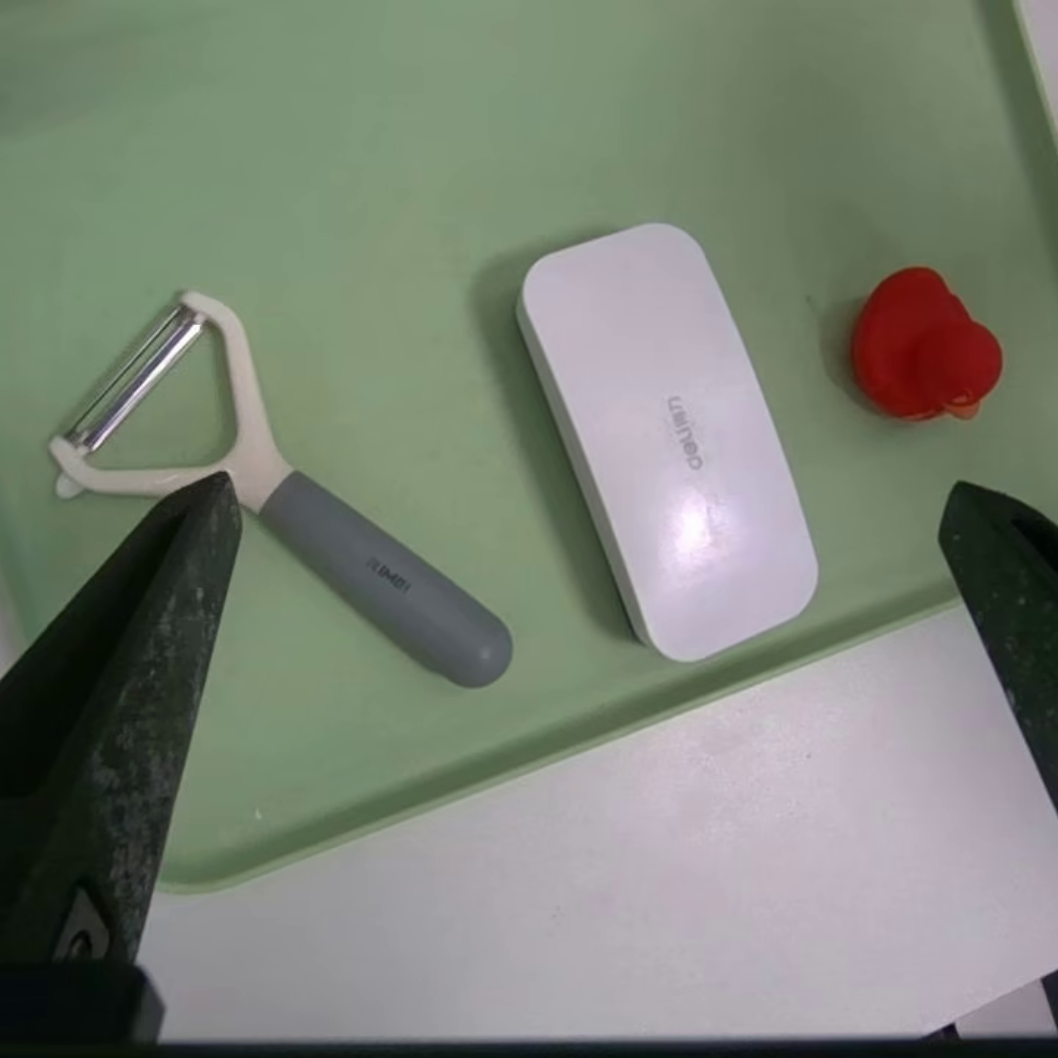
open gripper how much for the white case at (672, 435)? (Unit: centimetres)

6.2

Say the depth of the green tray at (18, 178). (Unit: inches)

10.8

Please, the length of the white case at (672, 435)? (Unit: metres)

0.130

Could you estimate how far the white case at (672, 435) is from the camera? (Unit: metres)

0.279

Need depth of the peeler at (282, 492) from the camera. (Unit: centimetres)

27.1

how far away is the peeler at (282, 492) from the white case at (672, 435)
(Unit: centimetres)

11.4

